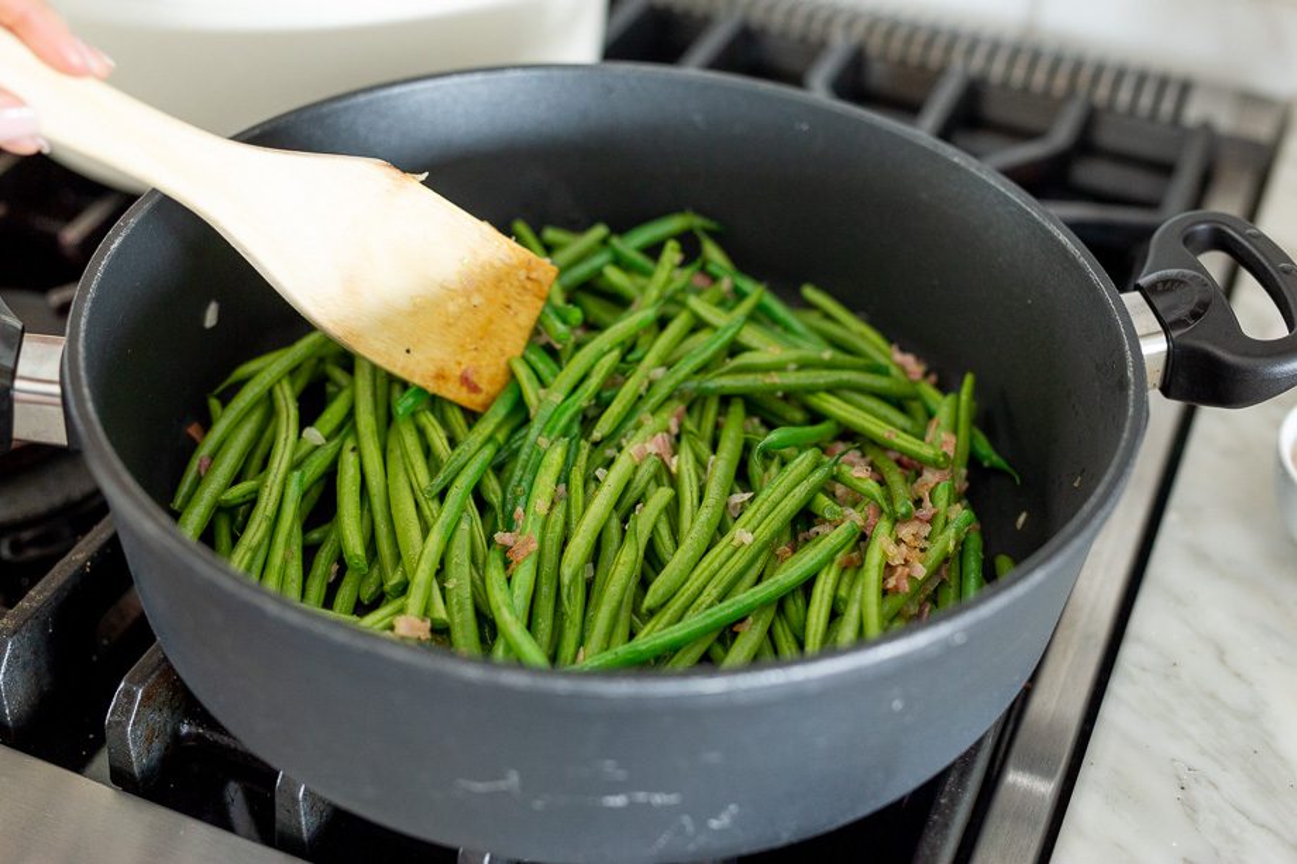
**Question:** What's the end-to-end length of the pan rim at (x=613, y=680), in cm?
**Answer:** I make the pan rim at (x=613, y=680) about 24.0 centimetres.

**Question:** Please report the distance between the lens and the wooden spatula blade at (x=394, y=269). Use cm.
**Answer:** Estimated at 57.2 centimetres.

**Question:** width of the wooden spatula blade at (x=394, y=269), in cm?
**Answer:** I'd put it at 5.2 centimetres.

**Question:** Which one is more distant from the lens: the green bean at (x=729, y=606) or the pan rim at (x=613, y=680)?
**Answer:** The green bean.

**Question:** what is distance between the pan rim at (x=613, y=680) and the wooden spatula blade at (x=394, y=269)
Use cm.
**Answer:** roughly 19.3 centimetres

